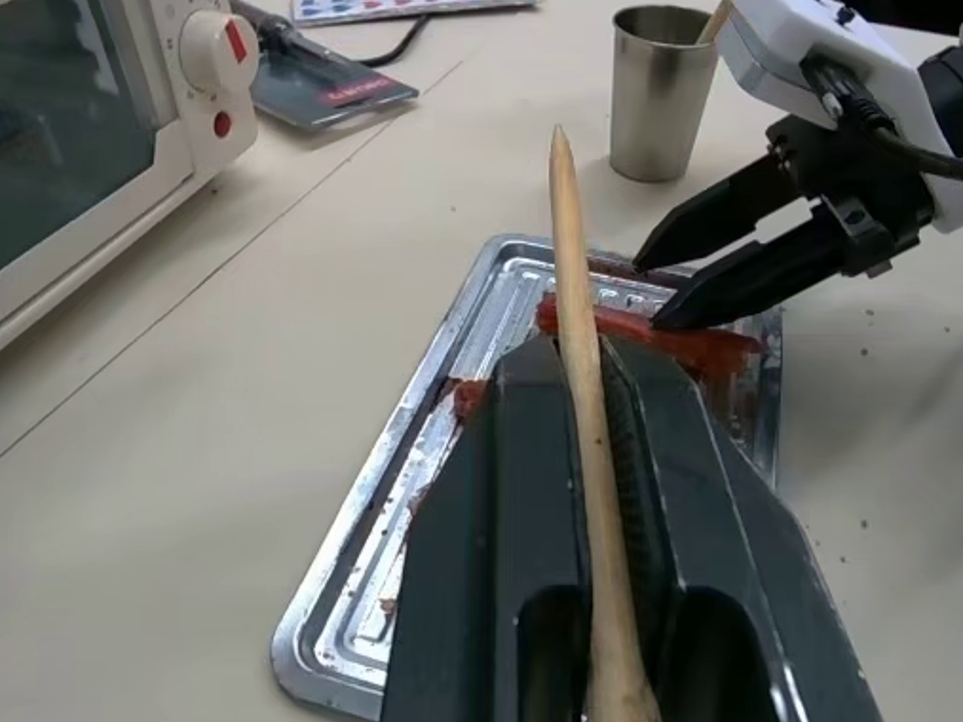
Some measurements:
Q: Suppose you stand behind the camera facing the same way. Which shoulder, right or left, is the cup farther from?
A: Left.
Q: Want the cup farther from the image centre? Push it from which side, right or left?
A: Left.
